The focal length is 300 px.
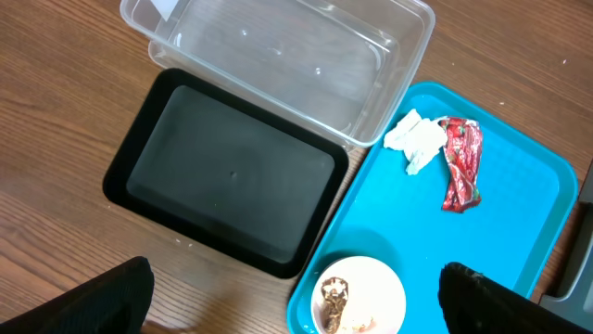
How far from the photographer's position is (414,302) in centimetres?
42.6

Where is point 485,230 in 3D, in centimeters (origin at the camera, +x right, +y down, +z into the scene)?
(27.7, 9.2, 44.1)

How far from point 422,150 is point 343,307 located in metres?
0.236

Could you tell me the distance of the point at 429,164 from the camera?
43.9 centimetres

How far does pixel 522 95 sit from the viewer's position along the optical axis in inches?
18.16

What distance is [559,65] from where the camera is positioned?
1.540 ft

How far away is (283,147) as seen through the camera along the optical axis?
0.422m

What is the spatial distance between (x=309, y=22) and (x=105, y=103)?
0.307 metres

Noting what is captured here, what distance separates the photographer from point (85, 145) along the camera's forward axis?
0.401 m

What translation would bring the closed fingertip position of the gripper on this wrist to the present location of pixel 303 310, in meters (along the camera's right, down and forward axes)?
(0.009, 0.161, 0.316)

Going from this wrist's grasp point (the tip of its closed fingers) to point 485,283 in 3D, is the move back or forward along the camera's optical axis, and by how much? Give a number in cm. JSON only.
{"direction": "back", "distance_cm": 1.9}

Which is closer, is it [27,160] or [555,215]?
[27,160]

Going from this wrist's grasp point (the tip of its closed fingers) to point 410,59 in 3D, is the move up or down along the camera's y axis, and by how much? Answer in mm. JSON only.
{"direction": "up", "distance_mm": 161}

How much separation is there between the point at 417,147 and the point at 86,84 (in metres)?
0.460

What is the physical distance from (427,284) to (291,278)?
0.196 m

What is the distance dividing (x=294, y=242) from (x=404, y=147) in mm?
202

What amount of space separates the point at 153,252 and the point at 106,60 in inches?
10.62

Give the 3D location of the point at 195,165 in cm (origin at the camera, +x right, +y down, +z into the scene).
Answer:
(-13.9, -0.4, 41.0)

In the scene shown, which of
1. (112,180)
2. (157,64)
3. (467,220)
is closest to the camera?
(112,180)

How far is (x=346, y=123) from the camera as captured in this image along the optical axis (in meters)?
0.432

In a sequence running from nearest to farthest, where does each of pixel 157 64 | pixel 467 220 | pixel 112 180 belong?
pixel 112 180, pixel 157 64, pixel 467 220

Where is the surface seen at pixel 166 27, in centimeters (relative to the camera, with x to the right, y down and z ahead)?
(-17.3, -18.6, 39.5)

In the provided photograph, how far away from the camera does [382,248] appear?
426 millimetres

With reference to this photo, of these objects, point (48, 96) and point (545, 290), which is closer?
point (48, 96)

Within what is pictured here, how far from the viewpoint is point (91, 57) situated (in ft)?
1.339

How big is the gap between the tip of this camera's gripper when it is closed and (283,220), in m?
0.324

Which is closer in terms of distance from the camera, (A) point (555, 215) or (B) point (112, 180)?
(B) point (112, 180)
